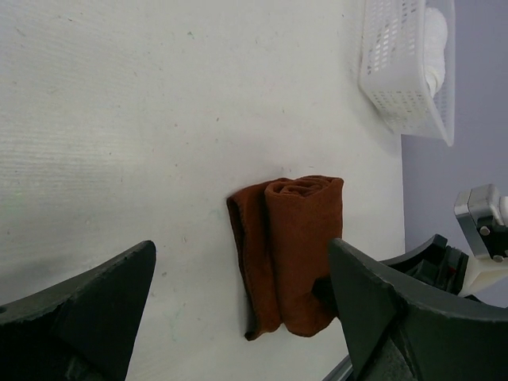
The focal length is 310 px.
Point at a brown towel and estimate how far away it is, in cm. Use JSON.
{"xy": [284, 218], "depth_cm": 26.8}
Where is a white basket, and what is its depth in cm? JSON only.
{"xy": [392, 77], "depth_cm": 45.4}
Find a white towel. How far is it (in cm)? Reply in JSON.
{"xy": [436, 27], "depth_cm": 55.4}
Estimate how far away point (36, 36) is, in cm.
16.7
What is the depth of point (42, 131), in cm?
16.8
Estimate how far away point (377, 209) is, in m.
0.558
